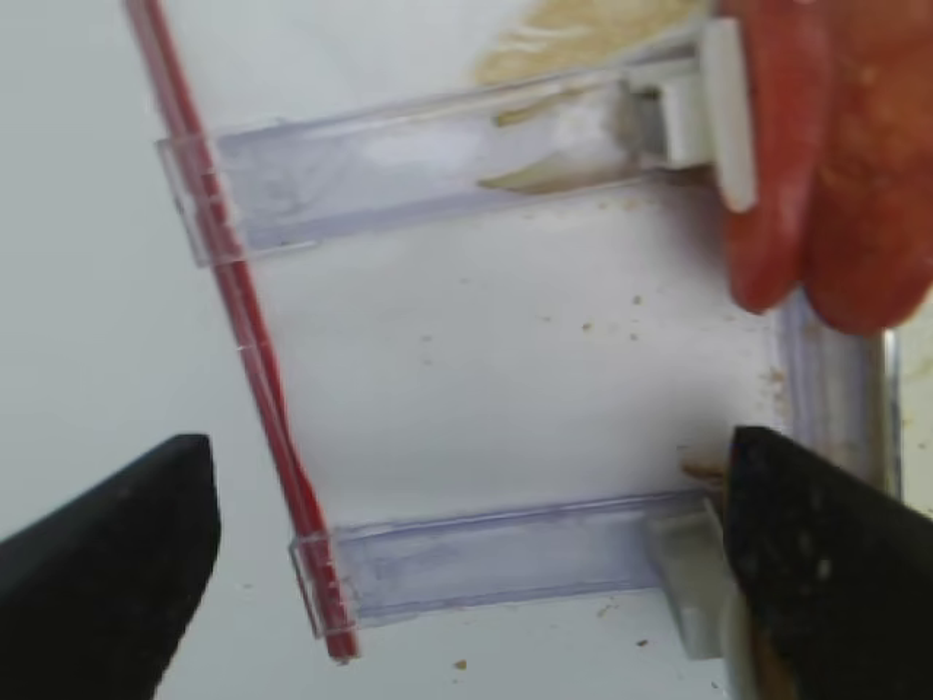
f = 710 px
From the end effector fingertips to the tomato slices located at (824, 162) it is 111 mm.
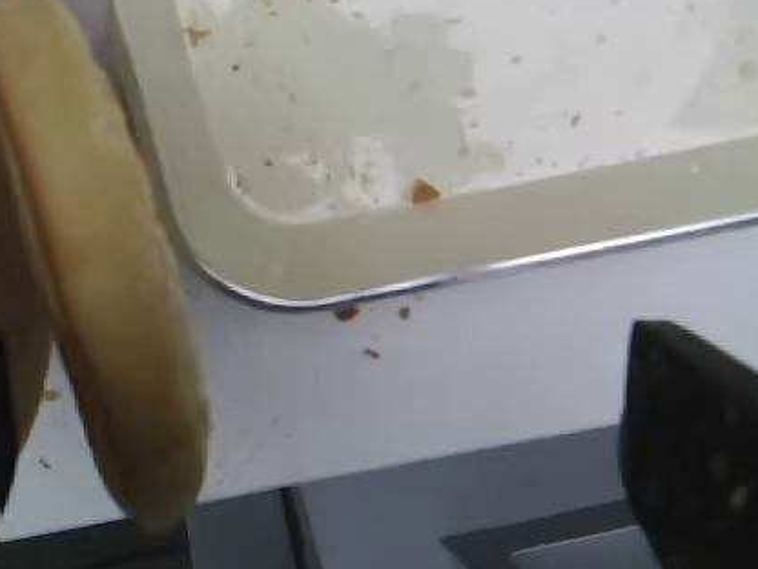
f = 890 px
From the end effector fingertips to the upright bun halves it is 34 mm.
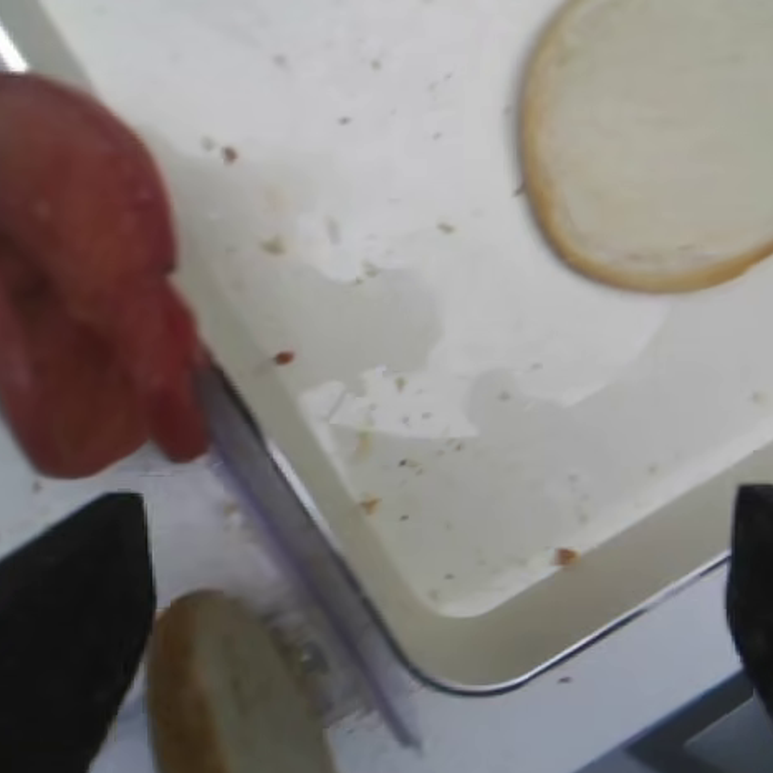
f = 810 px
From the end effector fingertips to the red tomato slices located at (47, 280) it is 102 mm.
